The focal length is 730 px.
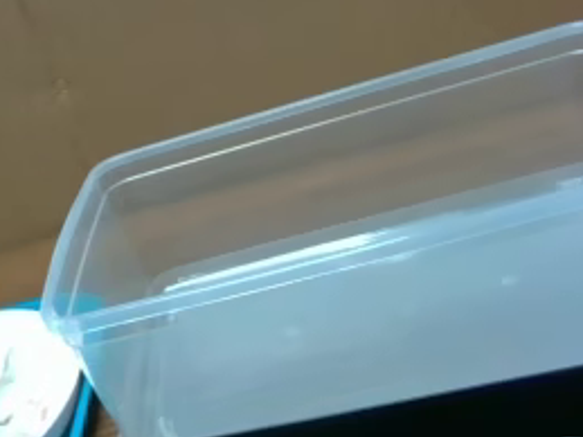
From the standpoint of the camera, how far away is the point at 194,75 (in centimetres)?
58.8

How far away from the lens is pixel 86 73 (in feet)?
1.90

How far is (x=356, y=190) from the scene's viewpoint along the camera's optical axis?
18.89 inches

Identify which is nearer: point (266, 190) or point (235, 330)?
point (235, 330)

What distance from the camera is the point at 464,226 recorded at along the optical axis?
0.947 ft

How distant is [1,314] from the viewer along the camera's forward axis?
47.4 centimetres

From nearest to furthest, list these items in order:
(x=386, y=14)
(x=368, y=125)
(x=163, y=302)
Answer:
(x=163, y=302) < (x=368, y=125) < (x=386, y=14)

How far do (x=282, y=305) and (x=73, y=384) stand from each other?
16.3 cm

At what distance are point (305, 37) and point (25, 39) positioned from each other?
0.734ft

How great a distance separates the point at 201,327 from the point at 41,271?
0.33m

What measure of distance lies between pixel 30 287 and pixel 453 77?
35.1cm

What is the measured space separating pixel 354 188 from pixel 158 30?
0.701 ft

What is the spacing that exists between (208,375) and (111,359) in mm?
42

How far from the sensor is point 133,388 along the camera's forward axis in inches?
12.42

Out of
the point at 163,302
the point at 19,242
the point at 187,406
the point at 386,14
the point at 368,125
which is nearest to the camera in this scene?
the point at 163,302

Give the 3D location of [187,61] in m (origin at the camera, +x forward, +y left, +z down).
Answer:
(0.582, 0.085, -0.126)

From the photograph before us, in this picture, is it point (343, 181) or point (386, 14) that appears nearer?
point (343, 181)

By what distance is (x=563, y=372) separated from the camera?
0.29m

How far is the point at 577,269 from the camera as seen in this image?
307 mm

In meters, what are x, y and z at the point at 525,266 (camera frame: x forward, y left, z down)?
(0.303, -0.091, 0.019)

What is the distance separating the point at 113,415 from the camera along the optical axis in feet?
1.06

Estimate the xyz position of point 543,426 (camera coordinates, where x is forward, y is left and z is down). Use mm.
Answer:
(301, -97, 81)
